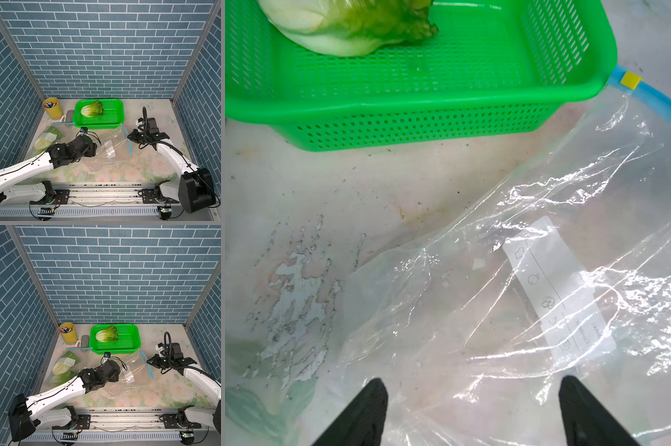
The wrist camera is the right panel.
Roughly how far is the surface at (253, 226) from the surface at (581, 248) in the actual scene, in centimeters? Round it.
About 34cm.
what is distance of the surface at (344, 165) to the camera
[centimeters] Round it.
About 28cm.
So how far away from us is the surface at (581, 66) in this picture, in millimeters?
About 258mm.
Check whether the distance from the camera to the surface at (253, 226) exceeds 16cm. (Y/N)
Y.
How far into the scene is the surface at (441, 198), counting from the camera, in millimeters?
About 283mm.
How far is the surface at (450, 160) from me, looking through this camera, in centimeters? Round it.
About 30cm.
